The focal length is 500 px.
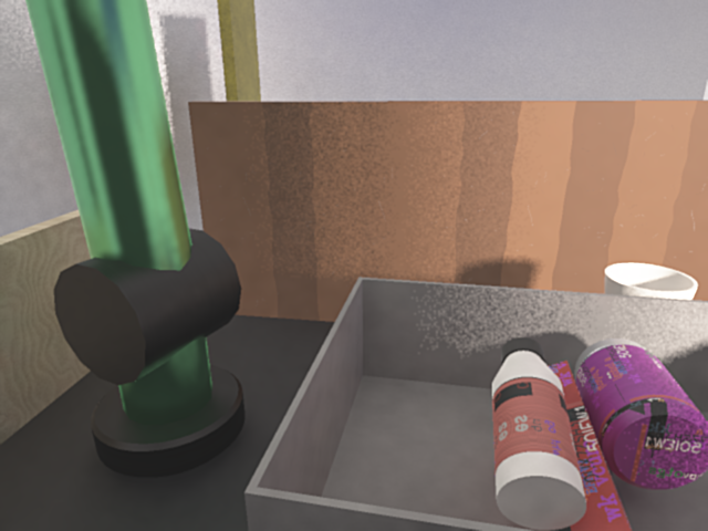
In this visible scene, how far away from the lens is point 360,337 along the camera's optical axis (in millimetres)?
529

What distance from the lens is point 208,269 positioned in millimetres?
429

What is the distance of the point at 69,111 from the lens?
0.350m

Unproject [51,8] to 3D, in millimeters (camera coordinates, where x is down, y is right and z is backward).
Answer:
(-170, -200, -328)

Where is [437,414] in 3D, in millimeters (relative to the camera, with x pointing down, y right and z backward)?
(148, 83, -495)

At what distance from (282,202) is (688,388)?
0.615 metres

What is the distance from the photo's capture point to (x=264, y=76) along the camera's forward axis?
2.653m

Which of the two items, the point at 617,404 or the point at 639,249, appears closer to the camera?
the point at 617,404

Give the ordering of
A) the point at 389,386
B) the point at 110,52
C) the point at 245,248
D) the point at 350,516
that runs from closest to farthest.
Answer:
the point at 350,516
the point at 110,52
the point at 389,386
the point at 245,248

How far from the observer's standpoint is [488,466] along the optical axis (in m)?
0.427

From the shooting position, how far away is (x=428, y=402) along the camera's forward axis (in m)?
0.513

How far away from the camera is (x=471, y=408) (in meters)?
0.503

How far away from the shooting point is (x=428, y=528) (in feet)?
0.768

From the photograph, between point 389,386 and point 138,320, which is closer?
point 138,320

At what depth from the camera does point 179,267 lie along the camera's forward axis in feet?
1.332

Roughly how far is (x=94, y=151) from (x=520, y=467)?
13.61 inches

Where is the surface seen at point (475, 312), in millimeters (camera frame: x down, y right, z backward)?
(48, 124, -508)

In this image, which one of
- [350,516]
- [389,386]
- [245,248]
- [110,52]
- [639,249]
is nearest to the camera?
[350,516]

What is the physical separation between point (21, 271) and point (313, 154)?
1.490ft

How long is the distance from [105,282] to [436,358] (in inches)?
13.07

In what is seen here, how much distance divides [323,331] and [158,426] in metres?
0.274

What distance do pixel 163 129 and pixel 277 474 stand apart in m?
0.266

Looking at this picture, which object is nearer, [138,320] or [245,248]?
[138,320]
